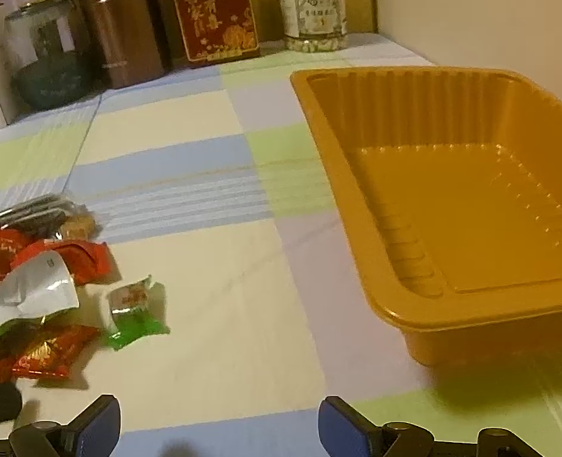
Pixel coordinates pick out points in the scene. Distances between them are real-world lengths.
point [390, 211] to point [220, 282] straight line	123 mm
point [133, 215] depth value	320 mm
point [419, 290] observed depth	233 mm
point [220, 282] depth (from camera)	252 mm
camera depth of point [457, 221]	283 mm
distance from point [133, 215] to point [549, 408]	293 mm
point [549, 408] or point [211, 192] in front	Point [549, 408]
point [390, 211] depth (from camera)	293 mm
